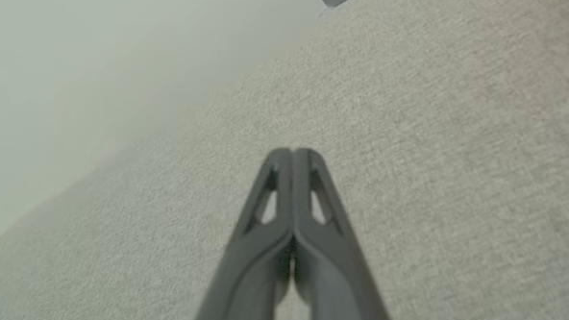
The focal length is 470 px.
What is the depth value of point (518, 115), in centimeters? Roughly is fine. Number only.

18

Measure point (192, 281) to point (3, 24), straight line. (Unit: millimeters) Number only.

683

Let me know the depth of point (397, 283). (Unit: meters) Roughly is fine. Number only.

0.17

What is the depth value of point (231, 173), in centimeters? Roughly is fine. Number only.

30

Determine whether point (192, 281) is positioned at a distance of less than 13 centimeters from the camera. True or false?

False

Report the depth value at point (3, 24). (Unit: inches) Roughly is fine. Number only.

29

